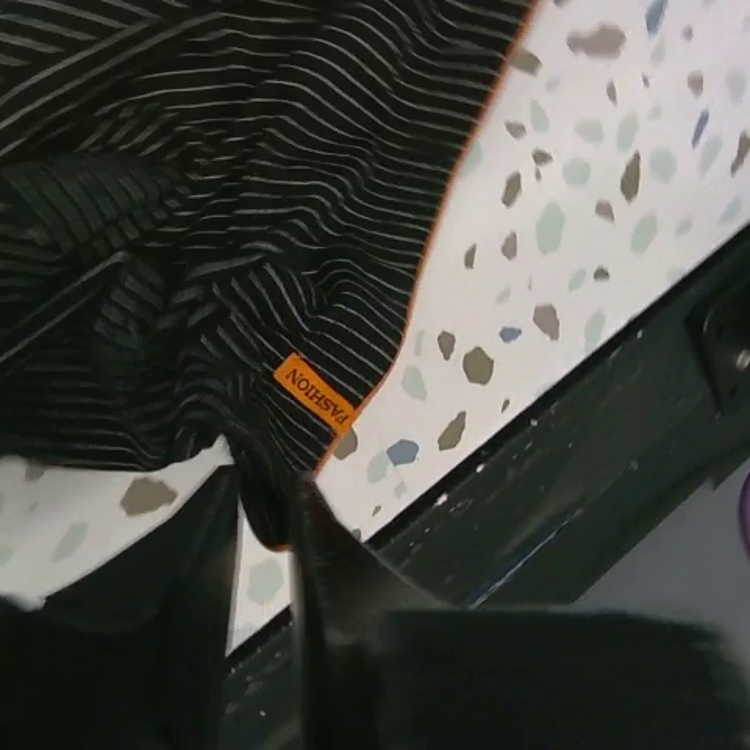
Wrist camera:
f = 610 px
If a person has spotted the underwear @ <102, 233>, is looking rightward in the picture the right advice for finding the small orange tag @ <296, 375>? yes
If the underwear @ <102, 233> were moved to the opposite side of the gripper, would it then be to the right of the gripper from the camera's view? yes
Scanning the photo from top to bottom, which of the small orange tag @ <296, 375> or the underwear @ <102, 233> would you reach first? the underwear
